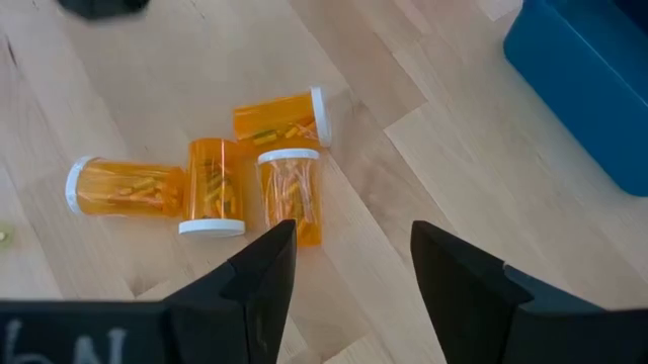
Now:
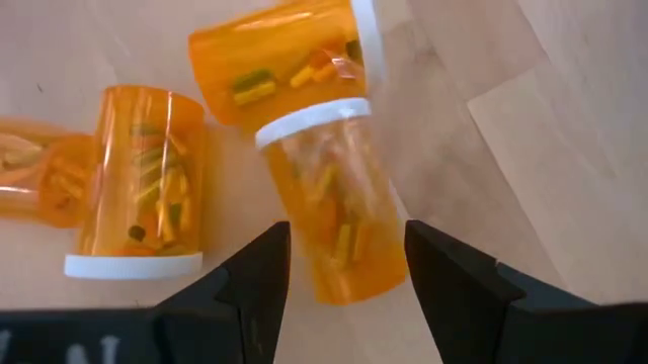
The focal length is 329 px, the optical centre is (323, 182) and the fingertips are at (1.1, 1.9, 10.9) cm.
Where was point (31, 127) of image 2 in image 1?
[148, 167]
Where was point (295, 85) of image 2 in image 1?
[287, 136]
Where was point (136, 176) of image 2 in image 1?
[205, 187]
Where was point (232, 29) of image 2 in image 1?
[254, 109]
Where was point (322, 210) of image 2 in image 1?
[292, 198]
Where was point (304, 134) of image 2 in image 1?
[282, 161]
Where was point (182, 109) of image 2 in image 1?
[229, 149]
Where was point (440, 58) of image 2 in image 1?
[367, 106]
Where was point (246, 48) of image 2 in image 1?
[261, 117]
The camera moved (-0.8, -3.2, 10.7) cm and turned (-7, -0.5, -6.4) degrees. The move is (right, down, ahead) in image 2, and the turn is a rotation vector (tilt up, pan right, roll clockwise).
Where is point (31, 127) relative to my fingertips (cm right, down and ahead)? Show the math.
Match in image 1: (148, 167)
Lens distortion: small
Corrected for the turn = (148, 167) rotated by (7, 0.5, 6.4) degrees = (154, 107)
Shift in x = 154 − 31 = 123 px
Pixels from centre = 154 − 323 = -169 px
Depth = (focal length × move right − pixels from centre × move ahead) ÷ shift = (329 × (-0.8) − (-169) × 10.7) ÷ 123 = (-263.2 − (-1808.3)) ÷ 123 = 1545.1 ÷ 123 = 12.6 cm
Right of the camera = (x − centre x) × depth ÷ focal length = (31 − 323) × 12.6 ÷ 329 = -11.2 cm
Down from the camera = (y − centre y) × depth ÷ focal length = (127 − 182) × 12.6 ÷ 329 = -2.1 cm
Offset = (right, down, depth) − fingertips = (-11.2, -2.1, 12.6) − (1.1, 1.9, 10.9) = (-12.3, -4.0, 1.7) cm
Between the fingers? no
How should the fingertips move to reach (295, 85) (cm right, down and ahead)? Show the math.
Match in image 1: (287, 136)
Lens distortion: small
Corrected for the turn = (287, 136) rotated by (7, 0.5, 6.4) degrees = (297, 91)
Shift in y = 91 − 85 = 6 px, too small to triangulate
Estimated depth ≈ 12.0 cm
Right of the camera = (x − centre x) × depth ÷ focal length = (295 − 323) × 12.0 ÷ 329 = -1.0 cm
Down from the camera = (y − centre y) × depth ÷ focal length = (85 − 182) × 12.0 ÷ 329 = -3.5 cm
Offset = (right, down, depth) − fingertips = (-1.0, -3.5, 12.0) − (1.1, 1.9, 10.9) = (-2.1, -5.4, 1.1) cm
Between the fingers? no
